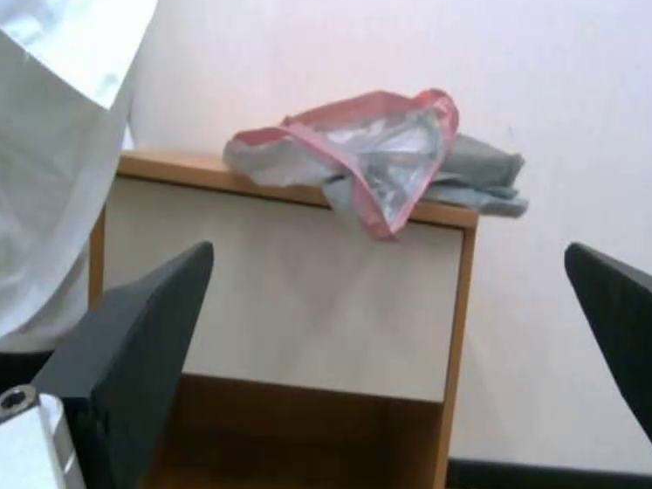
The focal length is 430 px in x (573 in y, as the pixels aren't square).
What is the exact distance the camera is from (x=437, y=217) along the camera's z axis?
0.424 meters

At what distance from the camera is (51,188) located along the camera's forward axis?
0.311 m

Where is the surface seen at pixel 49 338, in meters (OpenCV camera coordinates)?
(-0.280, 0.071, 0.446)

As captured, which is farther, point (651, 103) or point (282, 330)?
point (651, 103)

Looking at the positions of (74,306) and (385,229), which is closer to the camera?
(385,229)

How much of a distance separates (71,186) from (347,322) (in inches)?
10.49

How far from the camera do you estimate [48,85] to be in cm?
27.6

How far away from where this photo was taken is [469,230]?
0.447 metres

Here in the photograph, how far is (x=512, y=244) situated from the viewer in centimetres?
79.7

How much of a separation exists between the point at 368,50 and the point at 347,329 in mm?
441

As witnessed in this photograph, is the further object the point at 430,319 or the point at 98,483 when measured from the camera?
the point at 430,319

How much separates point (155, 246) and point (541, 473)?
82.4 centimetres

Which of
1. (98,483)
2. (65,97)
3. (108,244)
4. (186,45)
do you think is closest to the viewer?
(98,483)

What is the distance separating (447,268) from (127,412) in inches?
15.82

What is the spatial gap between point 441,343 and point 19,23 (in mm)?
405

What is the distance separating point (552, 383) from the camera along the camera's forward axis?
83.6cm

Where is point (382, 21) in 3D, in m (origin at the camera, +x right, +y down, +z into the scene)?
(0.100, -0.294, 0.744)

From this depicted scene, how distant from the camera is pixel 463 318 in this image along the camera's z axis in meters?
0.459

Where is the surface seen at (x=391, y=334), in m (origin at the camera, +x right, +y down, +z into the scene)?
(0.071, 0.073, 0.459)

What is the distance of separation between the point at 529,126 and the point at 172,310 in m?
0.804

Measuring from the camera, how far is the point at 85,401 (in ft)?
0.242

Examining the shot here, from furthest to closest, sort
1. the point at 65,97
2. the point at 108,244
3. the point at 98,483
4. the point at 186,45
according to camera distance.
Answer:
the point at 186,45 > the point at 108,244 > the point at 65,97 > the point at 98,483

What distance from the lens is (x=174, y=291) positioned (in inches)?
4.07
